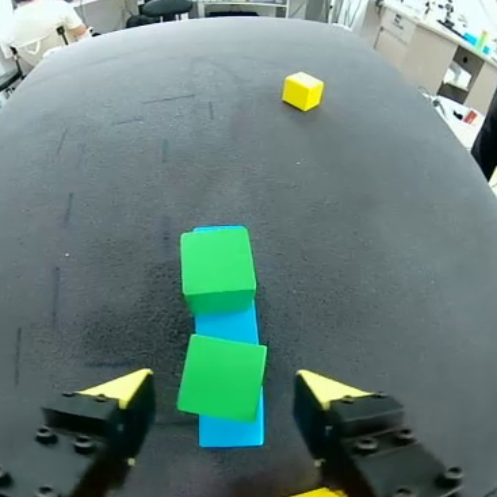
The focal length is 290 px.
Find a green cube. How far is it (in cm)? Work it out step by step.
Pixel: (224, 373)
Edge pixels: (183, 372), (261, 385)
Apparent size = sqrt((261 - 183)^2 + (385 - 372)^2) = 79 px
Real size: about 2.9 cm
Distance from the camera = focal length * real size / apparent size = 290 * 2.9 / 79 = 10.6 cm
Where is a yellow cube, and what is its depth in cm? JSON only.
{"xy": [301, 91], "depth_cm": 24.3}
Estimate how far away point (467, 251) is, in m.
0.19
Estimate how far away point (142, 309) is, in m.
0.17
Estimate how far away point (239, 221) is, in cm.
20.1
